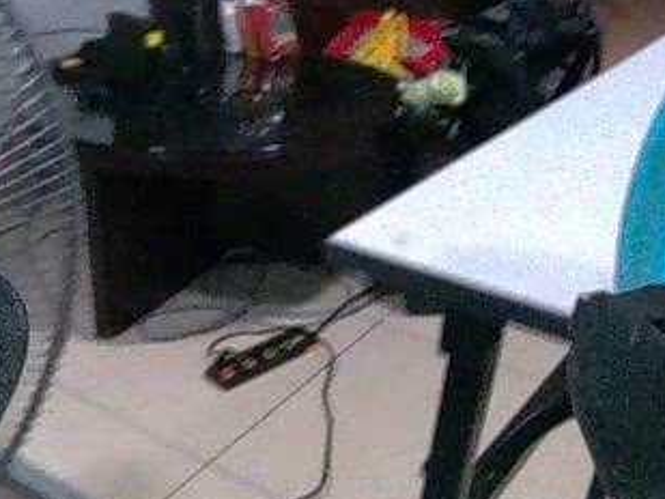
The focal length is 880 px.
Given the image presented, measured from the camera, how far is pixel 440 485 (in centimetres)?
58.7

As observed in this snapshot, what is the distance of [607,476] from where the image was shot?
97 mm

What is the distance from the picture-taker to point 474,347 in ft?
1.72

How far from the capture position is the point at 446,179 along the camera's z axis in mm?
616

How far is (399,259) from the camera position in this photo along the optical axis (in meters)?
0.51
